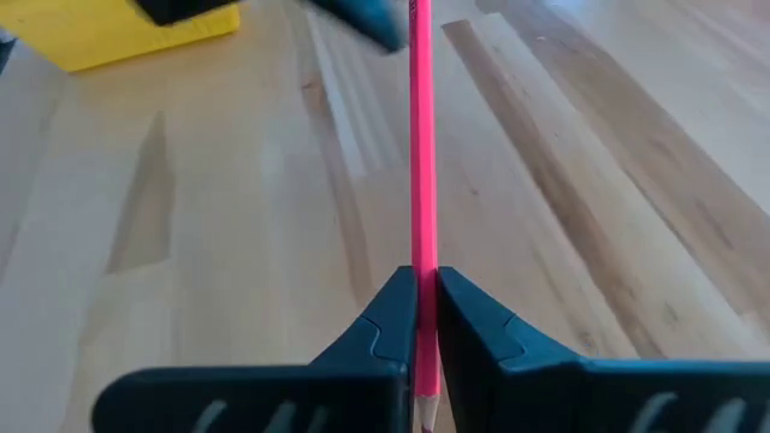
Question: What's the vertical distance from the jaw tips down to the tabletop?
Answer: 5.5 centimetres

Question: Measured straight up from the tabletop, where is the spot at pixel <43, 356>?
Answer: 0.0 centimetres

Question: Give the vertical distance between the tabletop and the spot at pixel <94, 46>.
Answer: 1.8 centimetres

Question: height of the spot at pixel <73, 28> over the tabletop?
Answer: 3.3 centimetres

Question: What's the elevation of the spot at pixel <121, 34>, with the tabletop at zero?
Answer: 2.2 centimetres

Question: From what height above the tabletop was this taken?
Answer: 15.8 centimetres

